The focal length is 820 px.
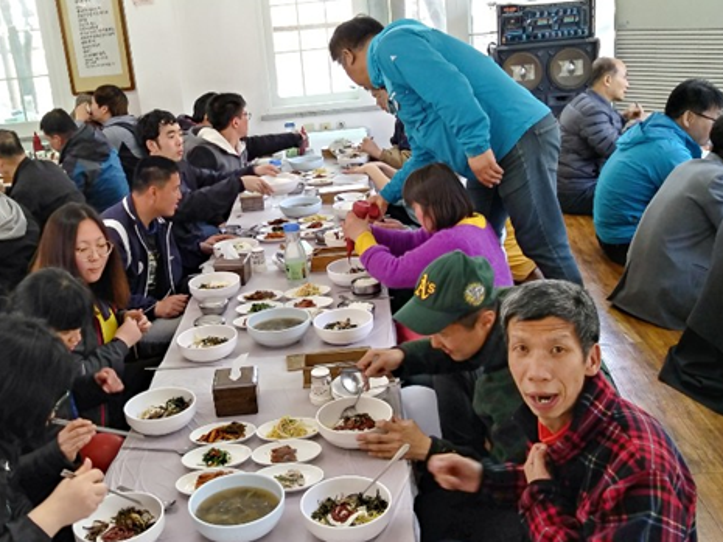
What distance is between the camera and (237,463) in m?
2.04

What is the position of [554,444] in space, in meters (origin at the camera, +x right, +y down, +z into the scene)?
(0.38, 0.34, 1.65)

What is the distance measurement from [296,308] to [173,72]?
4695mm

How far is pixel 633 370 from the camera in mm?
4034

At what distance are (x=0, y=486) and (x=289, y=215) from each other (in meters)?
3.06

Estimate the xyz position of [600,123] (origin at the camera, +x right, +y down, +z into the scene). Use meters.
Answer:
(1.74, -1.08, 6.14)

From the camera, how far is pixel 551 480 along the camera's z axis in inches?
65.3

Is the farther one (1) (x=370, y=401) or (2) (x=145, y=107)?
(2) (x=145, y=107)

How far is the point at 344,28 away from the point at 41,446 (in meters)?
2.32

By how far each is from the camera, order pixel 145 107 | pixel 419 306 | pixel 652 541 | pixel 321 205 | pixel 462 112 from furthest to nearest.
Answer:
pixel 145 107 > pixel 321 205 > pixel 462 112 > pixel 419 306 > pixel 652 541

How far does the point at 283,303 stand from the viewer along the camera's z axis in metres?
3.13

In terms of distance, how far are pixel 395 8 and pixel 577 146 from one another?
217 centimetres

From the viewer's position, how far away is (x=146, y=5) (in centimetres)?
679

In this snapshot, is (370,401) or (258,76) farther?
(258,76)

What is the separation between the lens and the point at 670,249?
432cm

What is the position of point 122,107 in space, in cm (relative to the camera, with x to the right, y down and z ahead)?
(-178, -122, 600)

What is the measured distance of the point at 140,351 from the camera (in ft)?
10.7

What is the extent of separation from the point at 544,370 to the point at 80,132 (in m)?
4.01

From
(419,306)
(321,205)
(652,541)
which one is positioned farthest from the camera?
(321,205)

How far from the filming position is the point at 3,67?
736cm

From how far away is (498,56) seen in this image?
23.4ft

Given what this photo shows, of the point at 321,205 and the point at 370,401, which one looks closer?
the point at 370,401

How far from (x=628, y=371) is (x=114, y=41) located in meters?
5.21
